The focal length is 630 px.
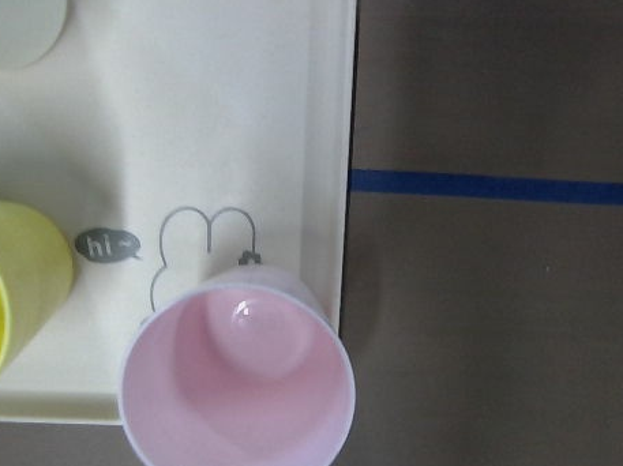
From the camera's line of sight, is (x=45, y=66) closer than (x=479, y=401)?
Yes

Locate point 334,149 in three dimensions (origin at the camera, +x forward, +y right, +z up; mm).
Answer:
(272, 10, 36)

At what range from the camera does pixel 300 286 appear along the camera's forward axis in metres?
0.258

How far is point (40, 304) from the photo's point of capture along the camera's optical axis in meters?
0.233

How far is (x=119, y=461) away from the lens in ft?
0.970

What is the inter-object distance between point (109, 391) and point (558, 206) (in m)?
0.220

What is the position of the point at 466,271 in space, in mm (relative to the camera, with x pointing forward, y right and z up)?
(282, 70, -18)

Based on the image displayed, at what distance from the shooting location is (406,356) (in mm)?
288

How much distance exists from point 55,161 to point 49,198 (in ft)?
0.053

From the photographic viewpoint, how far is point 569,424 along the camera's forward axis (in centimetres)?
29.4

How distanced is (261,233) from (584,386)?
0.167 m

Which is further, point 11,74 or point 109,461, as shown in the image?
point 109,461

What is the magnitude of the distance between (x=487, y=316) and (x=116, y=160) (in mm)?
178

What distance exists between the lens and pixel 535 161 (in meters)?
0.275

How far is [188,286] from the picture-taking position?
0.927 feet

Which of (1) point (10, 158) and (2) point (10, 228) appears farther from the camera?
(1) point (10, 158)

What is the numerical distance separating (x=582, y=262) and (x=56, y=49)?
0.244 meters

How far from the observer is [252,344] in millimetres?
287

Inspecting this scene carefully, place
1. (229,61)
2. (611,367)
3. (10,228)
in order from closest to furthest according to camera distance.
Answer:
(10,228), (229,61), (611,367)

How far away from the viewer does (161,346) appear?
232 mm

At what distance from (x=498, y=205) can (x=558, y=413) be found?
10.5cm

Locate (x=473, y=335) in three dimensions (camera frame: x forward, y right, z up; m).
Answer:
(0.287, 0.075, -0.047)

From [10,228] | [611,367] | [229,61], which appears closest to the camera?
[10,228]
